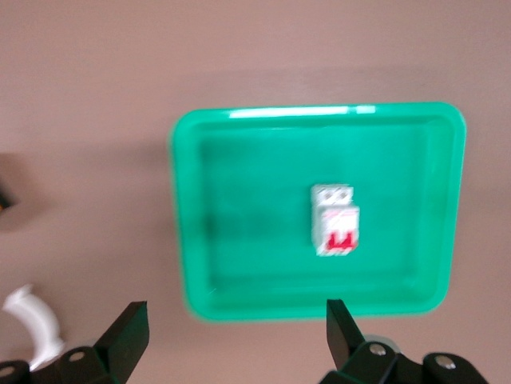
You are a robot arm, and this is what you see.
The span of the green tray from edge to edge is 0.333 metres.
The photo places the green tray at a depth of 0.380 metres.
